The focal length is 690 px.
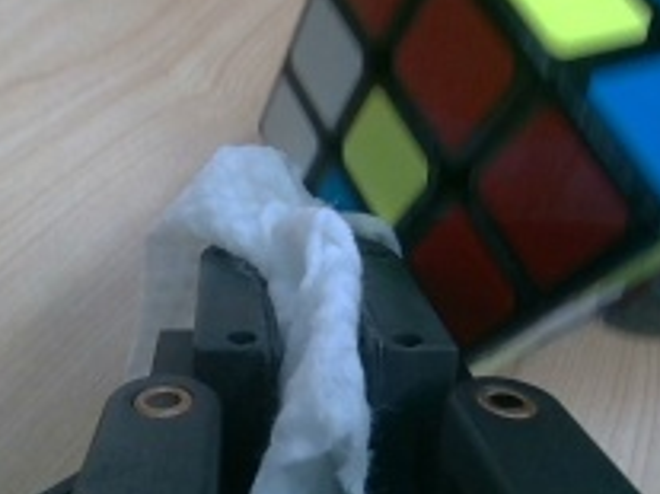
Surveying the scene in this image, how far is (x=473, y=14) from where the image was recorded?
0.083 meters

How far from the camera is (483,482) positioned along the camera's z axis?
6.6 centimetres

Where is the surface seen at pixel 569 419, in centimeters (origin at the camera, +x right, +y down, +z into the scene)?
(2.4, 1.7, 7.3)

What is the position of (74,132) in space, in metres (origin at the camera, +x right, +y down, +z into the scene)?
(-0.078, -0.035, 0.205)

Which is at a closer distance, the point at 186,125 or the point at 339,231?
the point at 339,231

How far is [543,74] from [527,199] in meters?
0.014

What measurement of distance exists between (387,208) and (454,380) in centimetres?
3.1

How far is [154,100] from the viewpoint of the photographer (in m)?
0.220

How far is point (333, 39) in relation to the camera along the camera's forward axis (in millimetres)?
109

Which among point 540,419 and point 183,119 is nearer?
point 540,419

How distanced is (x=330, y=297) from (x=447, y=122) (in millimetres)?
27

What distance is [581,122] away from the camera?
0.246 feet

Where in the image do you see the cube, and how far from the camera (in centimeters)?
(572, 65), 7.6 centimeters

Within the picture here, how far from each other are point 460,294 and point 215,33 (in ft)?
0.576

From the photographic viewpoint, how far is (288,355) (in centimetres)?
8.5

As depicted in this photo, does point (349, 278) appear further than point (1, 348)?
No

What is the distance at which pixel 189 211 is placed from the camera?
0.106 metres

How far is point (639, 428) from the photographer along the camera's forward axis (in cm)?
21.0

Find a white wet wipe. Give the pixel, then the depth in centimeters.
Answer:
(304, 333), 8.5 centimeters
